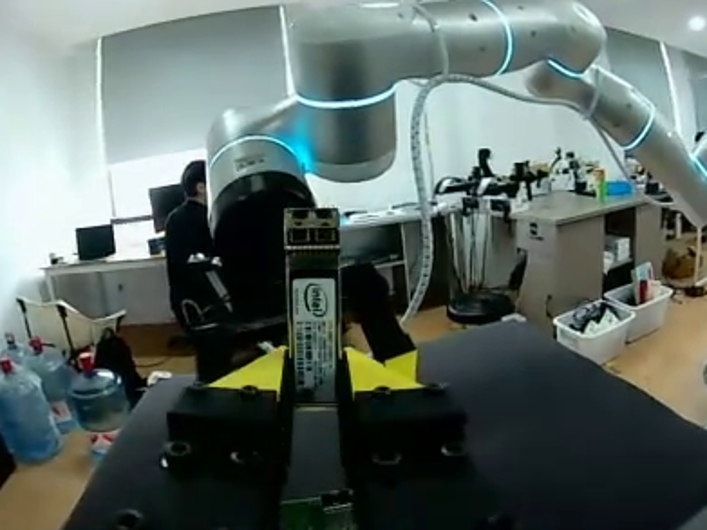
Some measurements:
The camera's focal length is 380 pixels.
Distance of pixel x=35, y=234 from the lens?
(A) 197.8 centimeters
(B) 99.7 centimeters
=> A
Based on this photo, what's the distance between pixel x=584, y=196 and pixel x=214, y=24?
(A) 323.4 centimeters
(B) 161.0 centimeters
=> A
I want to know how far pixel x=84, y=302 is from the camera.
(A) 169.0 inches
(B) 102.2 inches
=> B
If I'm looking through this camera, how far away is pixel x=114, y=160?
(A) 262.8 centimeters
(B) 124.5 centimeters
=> A
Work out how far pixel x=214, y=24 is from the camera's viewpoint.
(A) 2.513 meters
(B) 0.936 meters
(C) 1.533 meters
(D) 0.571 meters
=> A
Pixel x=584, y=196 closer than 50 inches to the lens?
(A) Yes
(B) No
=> B
